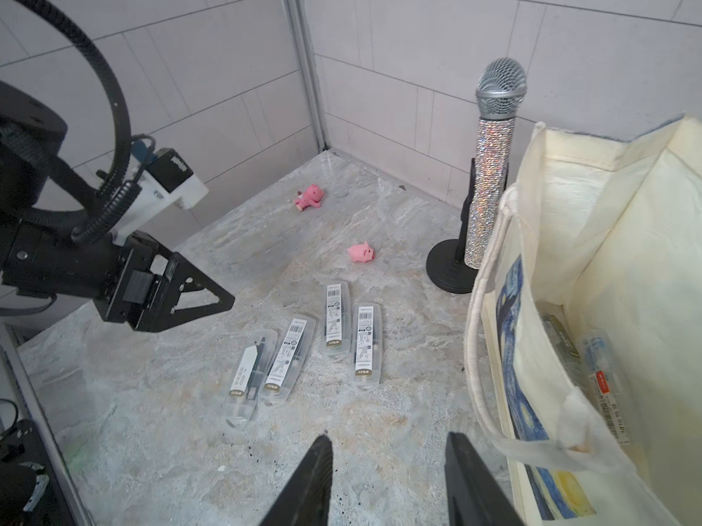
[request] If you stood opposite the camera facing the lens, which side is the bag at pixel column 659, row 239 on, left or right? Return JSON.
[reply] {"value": "left"}
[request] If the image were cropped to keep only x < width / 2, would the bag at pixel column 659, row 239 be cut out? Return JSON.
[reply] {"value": "yes"}
